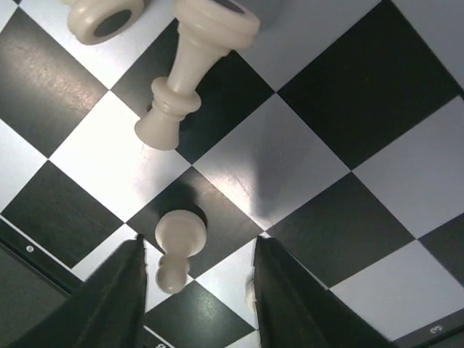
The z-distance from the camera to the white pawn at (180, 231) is 0.10 m.
